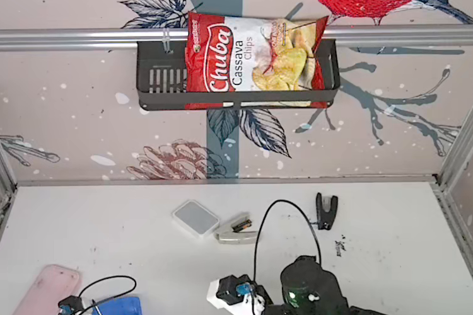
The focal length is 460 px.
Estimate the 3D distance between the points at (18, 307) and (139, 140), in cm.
49.9
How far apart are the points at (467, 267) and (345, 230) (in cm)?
28.8
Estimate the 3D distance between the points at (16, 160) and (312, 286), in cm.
93.9
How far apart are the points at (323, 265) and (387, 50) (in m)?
0.499
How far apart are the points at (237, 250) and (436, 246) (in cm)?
48.0
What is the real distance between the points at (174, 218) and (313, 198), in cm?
36.4
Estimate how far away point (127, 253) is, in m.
1.097
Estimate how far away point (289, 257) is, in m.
1.077
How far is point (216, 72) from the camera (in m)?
0.897
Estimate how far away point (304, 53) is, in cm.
87.5
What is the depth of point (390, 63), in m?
1.021
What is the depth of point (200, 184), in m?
1.270
